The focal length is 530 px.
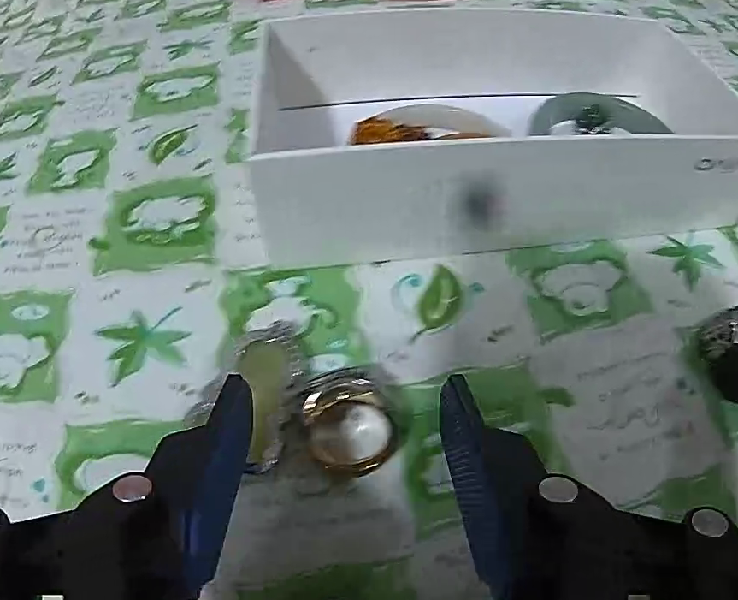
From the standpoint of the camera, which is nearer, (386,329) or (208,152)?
(386,329)

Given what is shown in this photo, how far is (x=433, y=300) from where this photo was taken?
0.528 ft

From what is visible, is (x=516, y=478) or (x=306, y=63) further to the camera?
(x=306, y=63)

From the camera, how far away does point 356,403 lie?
0.133 metres

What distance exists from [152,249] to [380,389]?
0.094 m

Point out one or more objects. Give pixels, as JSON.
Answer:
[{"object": "gold ring", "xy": [348, 434]}]

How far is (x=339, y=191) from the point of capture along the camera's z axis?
144mm

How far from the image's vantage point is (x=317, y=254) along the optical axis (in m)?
0.165

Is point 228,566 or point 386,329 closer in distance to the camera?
point 228,566

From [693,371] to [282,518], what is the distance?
0.418 ft

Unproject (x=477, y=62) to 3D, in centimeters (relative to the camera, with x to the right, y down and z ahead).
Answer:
(4.9, -10.3, 21.2)

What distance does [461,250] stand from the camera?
170 mm

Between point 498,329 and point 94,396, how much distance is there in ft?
0.398

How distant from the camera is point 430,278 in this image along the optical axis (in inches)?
6.53

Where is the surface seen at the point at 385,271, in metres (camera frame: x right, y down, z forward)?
(0.005, -0.009, 0.168)

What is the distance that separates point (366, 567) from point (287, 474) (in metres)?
0.031

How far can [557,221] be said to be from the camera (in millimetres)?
164

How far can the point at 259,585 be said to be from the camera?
0.110 m
